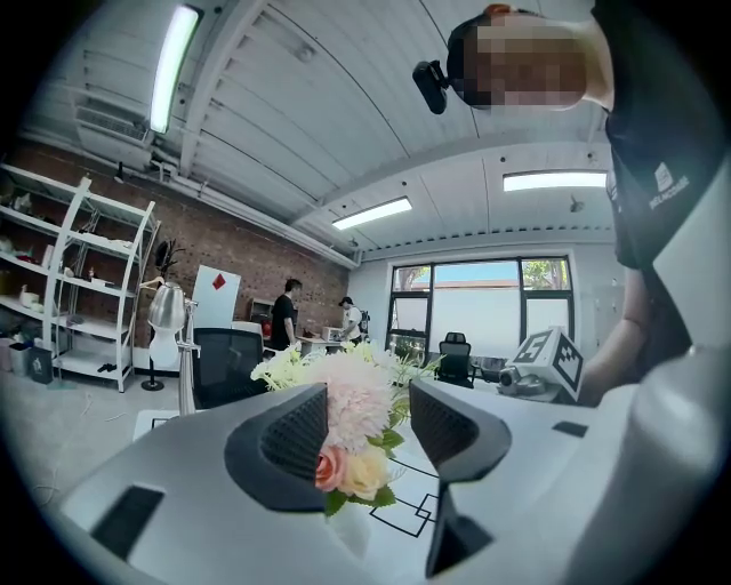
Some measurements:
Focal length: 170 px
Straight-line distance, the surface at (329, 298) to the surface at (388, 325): 145 cm.
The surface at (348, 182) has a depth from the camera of 198 cm.
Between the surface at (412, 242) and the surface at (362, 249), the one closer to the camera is the surface at (412, 242).
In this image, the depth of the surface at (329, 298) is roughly 385 cm.
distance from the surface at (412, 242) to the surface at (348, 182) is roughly 184 cm
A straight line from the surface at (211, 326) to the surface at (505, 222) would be 425 cm long.
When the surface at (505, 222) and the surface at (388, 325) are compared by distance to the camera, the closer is the surface at (505, 222).
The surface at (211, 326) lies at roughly 159 cm from the camera.
